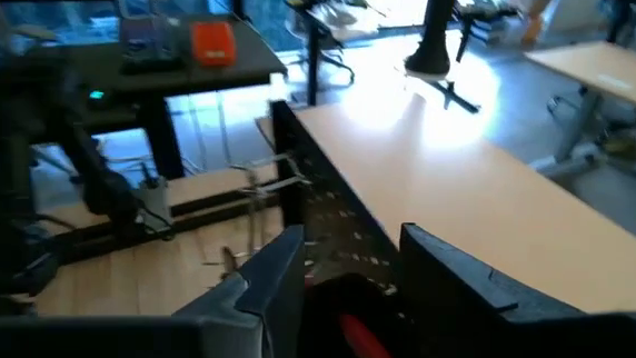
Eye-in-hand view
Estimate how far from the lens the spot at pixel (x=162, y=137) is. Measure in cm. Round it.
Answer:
Roughly 102 cm
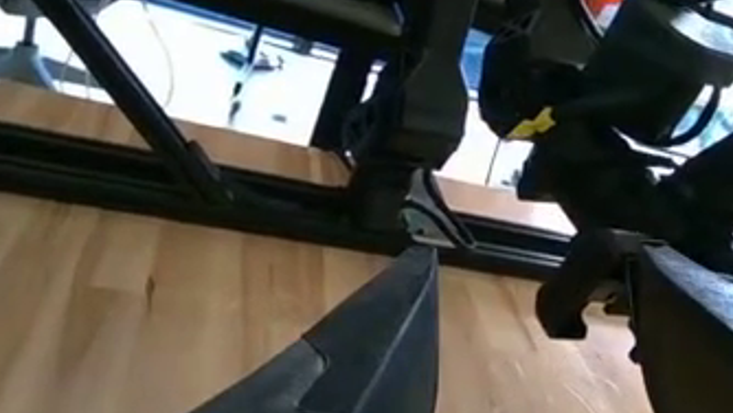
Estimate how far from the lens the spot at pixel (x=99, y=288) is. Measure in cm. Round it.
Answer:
Roughly 51 cm
